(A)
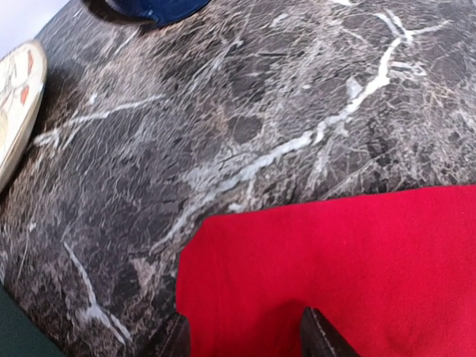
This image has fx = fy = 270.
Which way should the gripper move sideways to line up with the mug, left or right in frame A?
Left
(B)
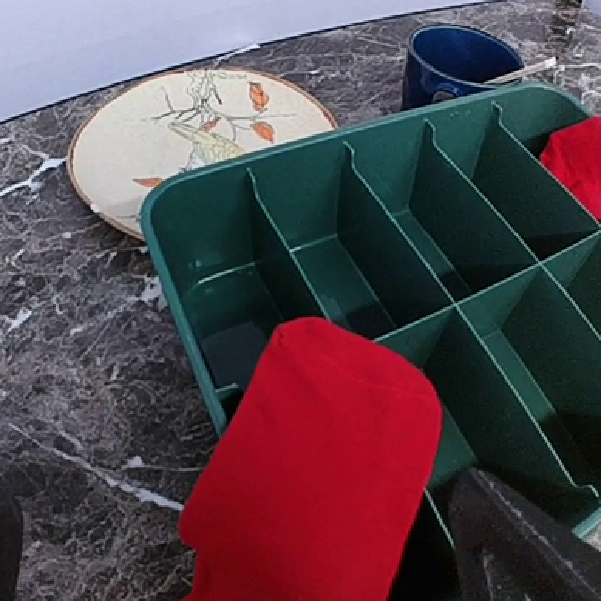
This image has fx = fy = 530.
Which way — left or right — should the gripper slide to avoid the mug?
Left
